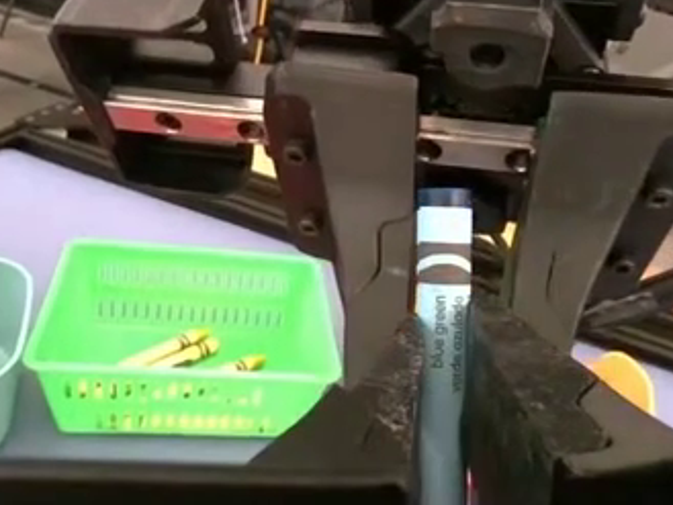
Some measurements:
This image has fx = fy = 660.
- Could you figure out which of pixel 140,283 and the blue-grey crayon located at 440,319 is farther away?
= pixel 140,283
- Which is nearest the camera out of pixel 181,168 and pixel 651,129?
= pixel 651,129
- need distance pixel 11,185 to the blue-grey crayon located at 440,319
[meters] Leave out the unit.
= 0.518
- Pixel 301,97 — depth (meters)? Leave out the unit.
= 0.124
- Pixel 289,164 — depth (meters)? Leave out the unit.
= 0.135
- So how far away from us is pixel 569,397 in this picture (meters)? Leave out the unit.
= 0.071
